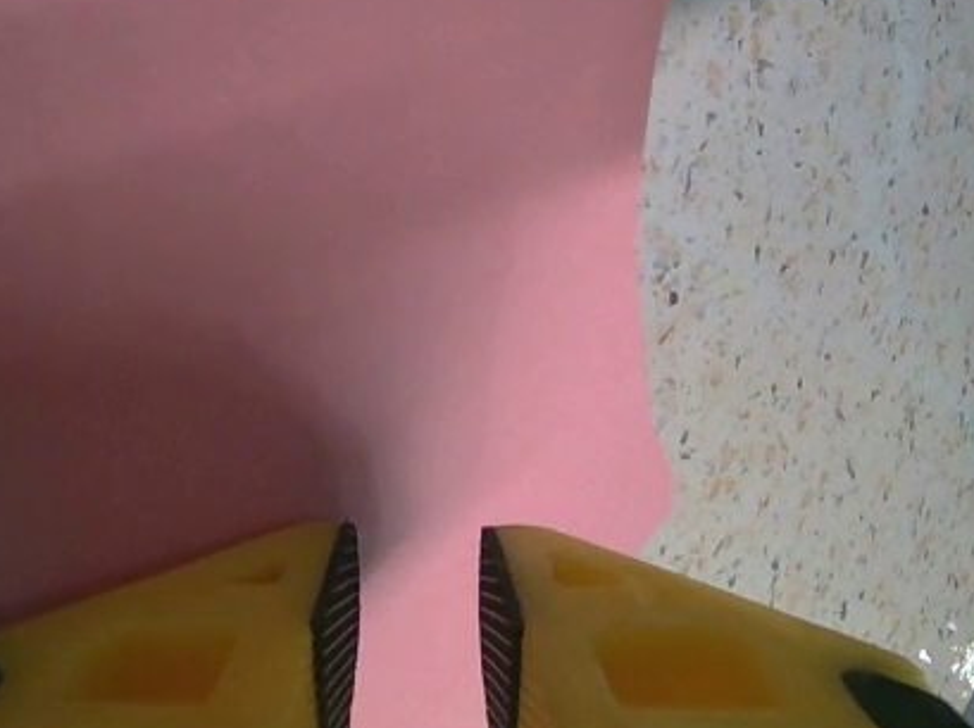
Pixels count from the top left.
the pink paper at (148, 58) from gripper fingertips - 56 millimeters
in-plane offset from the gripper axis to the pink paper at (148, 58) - 23 millimeters left and 51 millimeters up
